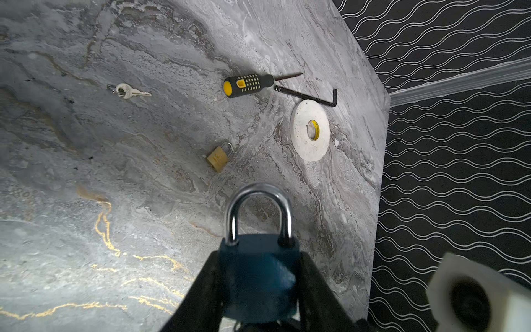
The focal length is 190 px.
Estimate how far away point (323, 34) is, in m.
0.43
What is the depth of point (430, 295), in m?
0.10
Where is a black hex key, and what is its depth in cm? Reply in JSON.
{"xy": [306, 96], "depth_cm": 38.0}
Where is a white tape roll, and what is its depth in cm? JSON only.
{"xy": [310, 129], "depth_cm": 38.6}
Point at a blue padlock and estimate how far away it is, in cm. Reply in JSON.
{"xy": [259, 276], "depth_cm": 8.0}
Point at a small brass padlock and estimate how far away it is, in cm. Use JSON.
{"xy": [218, 158], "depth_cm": 25.1}
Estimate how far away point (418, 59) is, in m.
0.58
